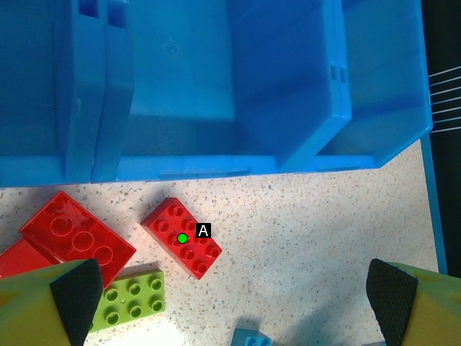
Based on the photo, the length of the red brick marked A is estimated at 6.6 centimeters.
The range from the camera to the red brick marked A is 22.1 centimeters.
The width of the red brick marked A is 3.2 centimeters.
